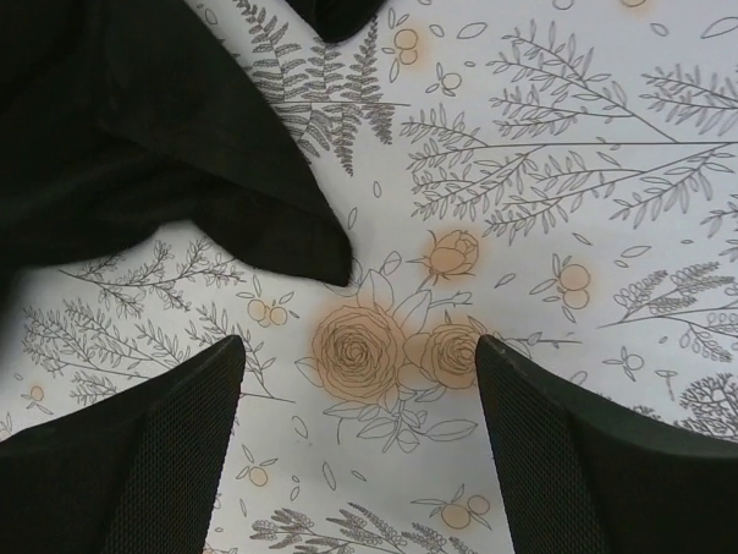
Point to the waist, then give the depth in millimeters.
I can't find the waist in this picture.
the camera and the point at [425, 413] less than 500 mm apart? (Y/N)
Y.
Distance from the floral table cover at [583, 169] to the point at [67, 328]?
247 mm.
